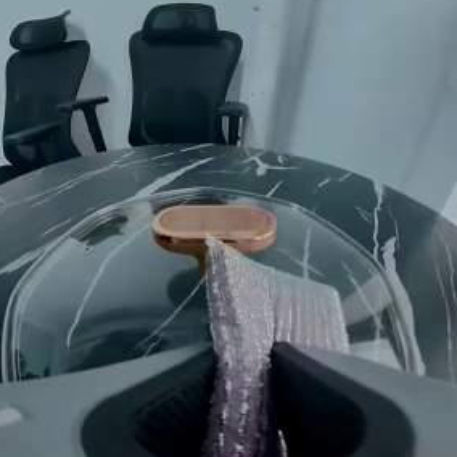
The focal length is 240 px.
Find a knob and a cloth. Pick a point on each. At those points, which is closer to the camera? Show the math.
Knob: at (214, 229), depth ≈ 13.6 cm
Cloth: at (259, 325), depth ≈ 10.4 cm
Compare the depths: 10.4 < 13.6
Answer: cloth
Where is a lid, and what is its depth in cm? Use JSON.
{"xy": [90, 290], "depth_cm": 16.5}
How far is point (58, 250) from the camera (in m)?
0.19
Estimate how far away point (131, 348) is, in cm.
13.6
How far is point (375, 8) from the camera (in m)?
0.46
